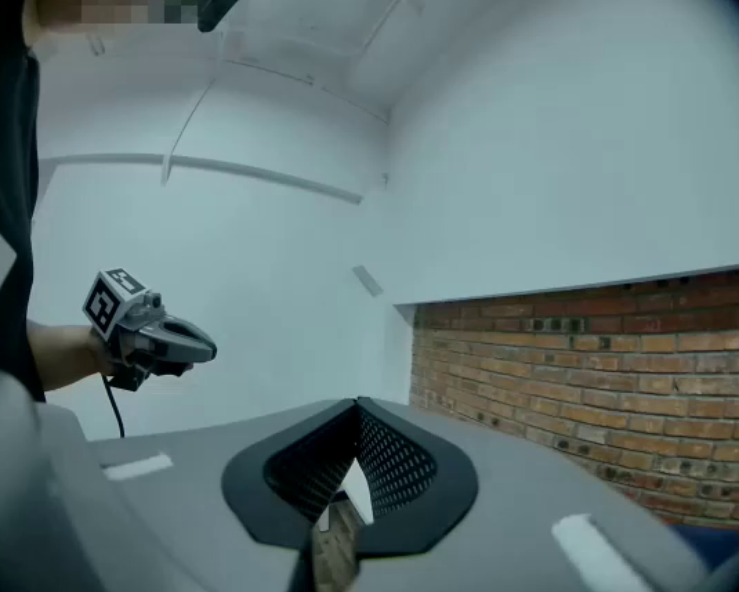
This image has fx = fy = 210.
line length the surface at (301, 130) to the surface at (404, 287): 1206 millimetres.
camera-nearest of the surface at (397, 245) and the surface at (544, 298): The surface at (544, 298).
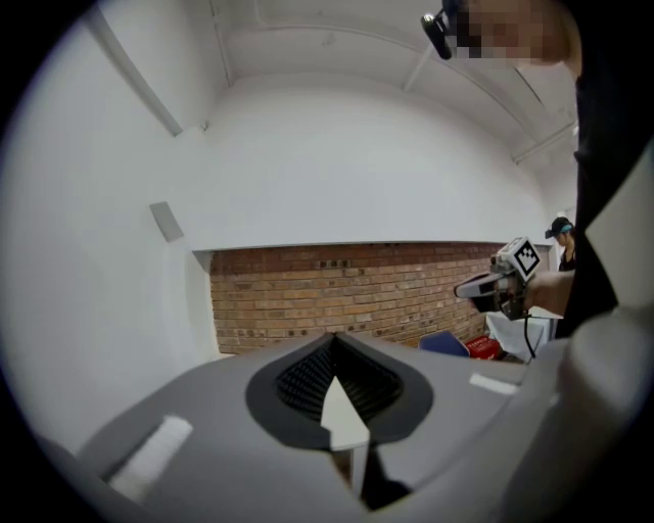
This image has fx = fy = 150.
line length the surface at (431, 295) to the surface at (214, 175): 1666 millimetres.
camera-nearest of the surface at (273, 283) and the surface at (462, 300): The surface at (273, 283).
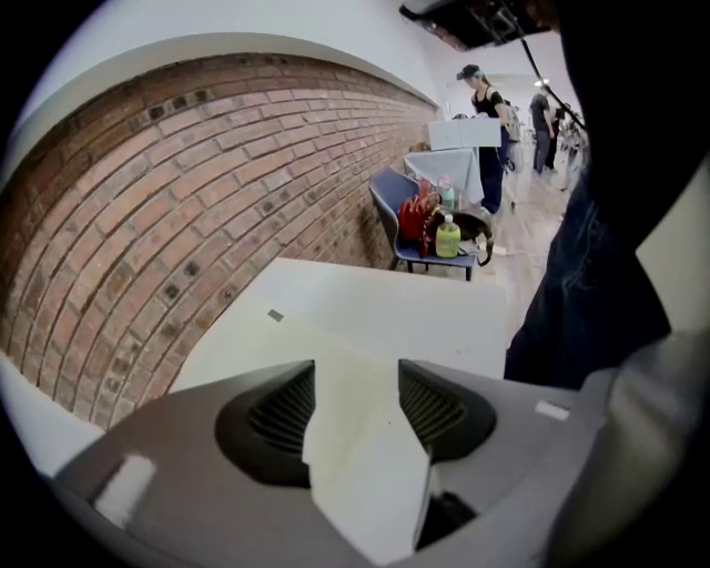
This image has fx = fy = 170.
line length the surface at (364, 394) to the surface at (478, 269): 1305 millimetres.
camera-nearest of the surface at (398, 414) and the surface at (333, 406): The surface at (398, 414).
